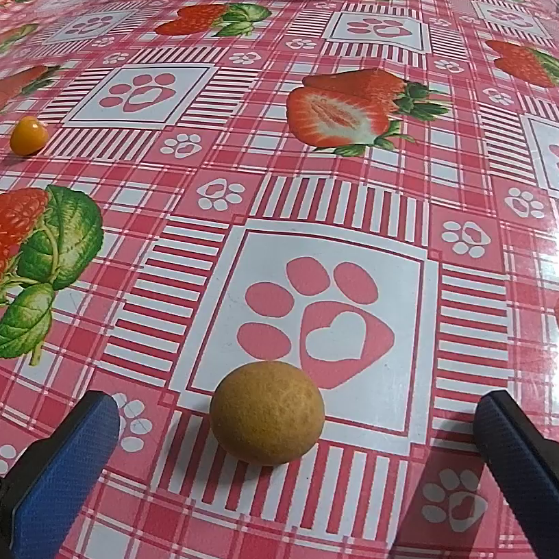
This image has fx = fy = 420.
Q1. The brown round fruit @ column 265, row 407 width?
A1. 2.7 centimeters

